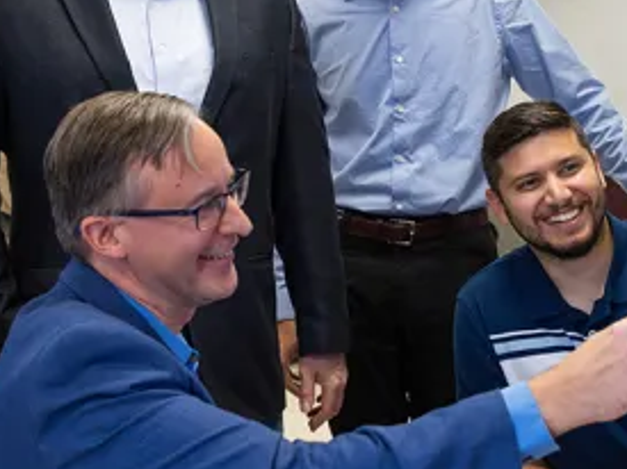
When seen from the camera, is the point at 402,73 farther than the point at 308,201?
Yes

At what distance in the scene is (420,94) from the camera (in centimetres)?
287

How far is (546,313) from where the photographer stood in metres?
2.21

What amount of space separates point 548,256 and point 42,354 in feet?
3.58

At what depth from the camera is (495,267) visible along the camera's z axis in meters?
2.27

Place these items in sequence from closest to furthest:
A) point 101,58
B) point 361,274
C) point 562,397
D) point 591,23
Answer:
1. point 562,397
2. point 101,58
3. point 361,274
4. point 591,23

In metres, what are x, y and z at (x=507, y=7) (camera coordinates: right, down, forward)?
(0.38, -0.45, 2.94)

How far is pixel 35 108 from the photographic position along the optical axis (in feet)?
6.98

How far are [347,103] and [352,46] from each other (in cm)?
11

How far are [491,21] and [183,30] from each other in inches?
35.7

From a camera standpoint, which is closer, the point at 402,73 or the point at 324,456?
the point at 324,456

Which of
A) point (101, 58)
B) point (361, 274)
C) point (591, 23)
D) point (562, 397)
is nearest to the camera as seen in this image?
point (562, 397)

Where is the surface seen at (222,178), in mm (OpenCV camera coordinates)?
(-89, -55, 1459)

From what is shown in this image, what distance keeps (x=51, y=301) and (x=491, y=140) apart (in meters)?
1.08

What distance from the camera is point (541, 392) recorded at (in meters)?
1.28

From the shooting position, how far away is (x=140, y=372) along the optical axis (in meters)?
1.32

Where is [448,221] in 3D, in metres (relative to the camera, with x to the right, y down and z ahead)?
(0.25, -0.02, 2.80)

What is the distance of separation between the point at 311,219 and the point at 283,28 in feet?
0.97

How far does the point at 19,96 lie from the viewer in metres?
2.13

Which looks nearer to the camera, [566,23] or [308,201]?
[308,201]

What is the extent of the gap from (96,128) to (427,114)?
1470 mm

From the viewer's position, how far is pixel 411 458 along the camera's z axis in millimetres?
1269

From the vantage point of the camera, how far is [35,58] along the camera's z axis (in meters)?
2.11
